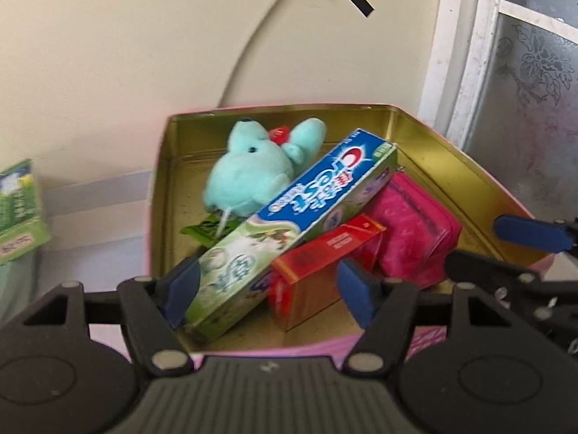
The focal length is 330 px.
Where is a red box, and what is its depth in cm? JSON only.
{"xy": [303, 289], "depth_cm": 19.7}
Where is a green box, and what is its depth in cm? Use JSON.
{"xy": [7, 224], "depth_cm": 20.5}
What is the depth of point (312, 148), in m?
0.290
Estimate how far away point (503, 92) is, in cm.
43.0
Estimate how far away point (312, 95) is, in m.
0.450
